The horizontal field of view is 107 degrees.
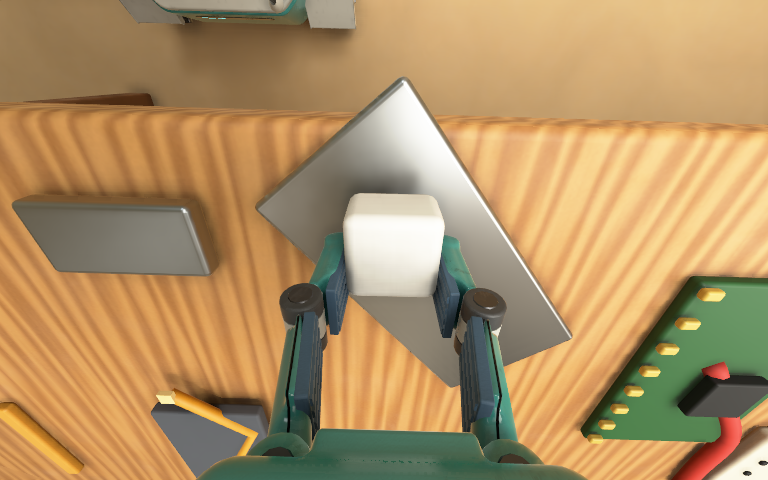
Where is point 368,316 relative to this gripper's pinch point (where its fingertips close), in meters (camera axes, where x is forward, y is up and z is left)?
(0.081, -0.044, 0.015)

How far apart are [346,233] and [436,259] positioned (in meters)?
0.037

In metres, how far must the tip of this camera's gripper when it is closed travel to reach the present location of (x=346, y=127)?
0.074

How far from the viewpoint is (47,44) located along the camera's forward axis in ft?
2.523

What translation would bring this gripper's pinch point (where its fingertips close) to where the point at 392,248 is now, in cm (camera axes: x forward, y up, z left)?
(-2.5, 1.1, 0.0)

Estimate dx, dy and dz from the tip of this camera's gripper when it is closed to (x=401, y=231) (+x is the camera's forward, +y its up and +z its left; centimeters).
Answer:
(-2.9, 1.8, -0.3)

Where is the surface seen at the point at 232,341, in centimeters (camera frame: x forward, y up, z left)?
(23.3, -8.3, 12.4)

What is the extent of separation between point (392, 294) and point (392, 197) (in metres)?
0.042

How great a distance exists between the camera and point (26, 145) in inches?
6.10

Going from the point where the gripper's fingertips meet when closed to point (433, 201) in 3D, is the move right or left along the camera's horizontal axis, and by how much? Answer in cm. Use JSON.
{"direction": "right", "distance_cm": 1.8}

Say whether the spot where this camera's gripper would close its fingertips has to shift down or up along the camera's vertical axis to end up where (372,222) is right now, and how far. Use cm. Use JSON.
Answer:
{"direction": "up", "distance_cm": 2.1}

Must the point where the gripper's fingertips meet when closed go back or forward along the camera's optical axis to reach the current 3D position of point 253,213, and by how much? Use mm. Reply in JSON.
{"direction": "forward", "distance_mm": 38}

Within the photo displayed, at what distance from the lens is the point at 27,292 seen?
0.209 meters

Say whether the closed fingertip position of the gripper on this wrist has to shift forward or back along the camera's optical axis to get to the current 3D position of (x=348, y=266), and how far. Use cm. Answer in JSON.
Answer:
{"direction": "back", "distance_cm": 1.8}

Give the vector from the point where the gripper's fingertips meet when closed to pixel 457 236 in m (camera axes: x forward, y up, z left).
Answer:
(0.035, 0.017, -0.041)

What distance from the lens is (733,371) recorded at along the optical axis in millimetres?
227

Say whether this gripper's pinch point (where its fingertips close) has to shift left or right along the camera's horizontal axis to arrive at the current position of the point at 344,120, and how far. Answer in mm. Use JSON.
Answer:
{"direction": "left", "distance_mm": 24}

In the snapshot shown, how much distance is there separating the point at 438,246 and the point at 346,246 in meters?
0.036

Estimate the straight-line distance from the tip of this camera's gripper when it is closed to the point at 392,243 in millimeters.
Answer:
29

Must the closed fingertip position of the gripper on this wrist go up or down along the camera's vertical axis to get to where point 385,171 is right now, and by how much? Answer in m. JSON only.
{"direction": "up", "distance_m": 0.051}
